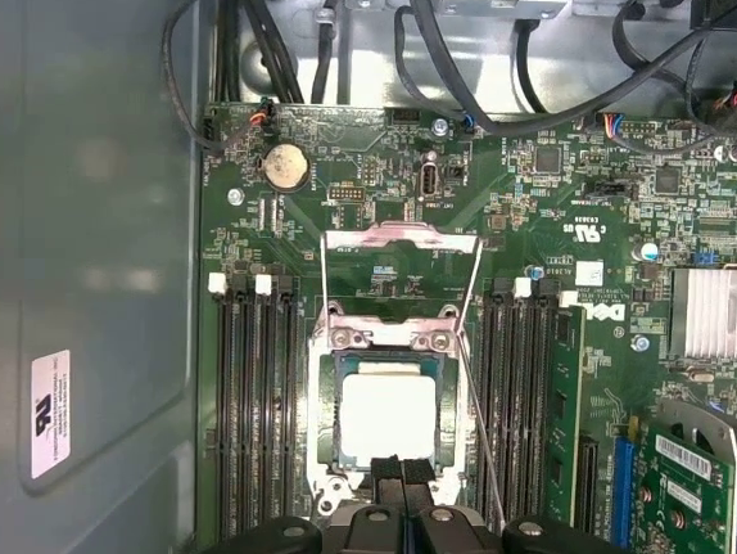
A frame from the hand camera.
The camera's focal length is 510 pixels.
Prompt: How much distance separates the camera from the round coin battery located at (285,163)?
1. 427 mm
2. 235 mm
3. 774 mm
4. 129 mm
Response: 2

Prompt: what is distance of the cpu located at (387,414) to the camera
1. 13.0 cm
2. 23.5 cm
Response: 2

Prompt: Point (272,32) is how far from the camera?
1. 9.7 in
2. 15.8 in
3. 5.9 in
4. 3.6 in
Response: 1

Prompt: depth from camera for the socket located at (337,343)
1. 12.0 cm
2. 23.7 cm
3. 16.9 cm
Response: 2

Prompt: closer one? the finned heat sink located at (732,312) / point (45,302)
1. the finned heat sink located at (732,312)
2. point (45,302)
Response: 2

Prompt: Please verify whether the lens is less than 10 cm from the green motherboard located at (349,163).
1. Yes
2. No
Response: 2

